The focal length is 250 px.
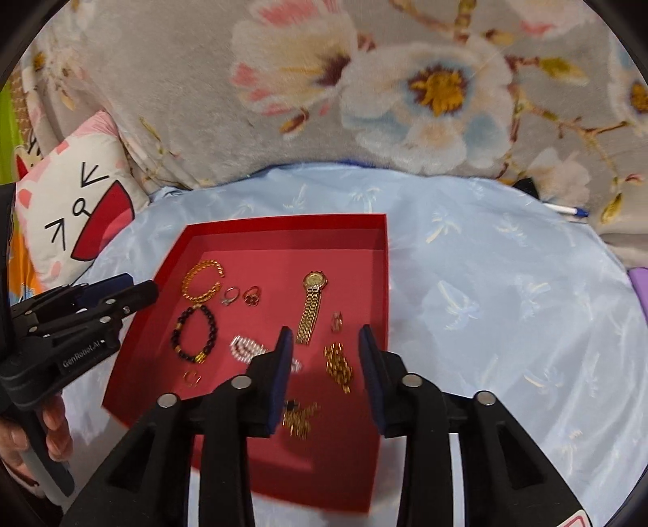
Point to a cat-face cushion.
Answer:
(81, 203)

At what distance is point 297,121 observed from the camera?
0.983 ft

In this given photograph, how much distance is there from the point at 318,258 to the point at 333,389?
5.39 inches

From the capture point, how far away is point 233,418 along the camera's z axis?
0.193ft

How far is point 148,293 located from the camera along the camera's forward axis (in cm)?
15.0

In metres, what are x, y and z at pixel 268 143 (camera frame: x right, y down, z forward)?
(-0.088, -0.199, 0.344)

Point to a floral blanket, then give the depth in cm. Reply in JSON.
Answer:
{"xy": [365, 81], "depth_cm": 22.5}

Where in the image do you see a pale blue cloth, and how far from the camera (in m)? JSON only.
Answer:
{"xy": [506, 284], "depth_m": 0.200}

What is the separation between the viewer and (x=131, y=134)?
34.9 cm

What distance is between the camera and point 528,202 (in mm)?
242

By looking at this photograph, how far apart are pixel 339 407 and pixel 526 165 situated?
37.4 centimetres

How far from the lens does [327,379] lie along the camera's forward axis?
19.0cm

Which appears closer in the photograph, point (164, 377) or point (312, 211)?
point (164, 377)

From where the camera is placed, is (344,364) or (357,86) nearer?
(344,364)

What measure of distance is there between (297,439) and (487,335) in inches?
7.15

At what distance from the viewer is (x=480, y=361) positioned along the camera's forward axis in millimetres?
173

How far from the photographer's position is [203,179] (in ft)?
1.42

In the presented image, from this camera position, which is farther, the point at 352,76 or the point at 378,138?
the point at 378,138

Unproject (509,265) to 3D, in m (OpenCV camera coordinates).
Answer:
(0.188, -0.007, 0.207)

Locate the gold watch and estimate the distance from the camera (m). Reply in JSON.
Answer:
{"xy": [312, 306], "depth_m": 0.231}

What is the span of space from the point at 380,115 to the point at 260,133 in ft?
0.59
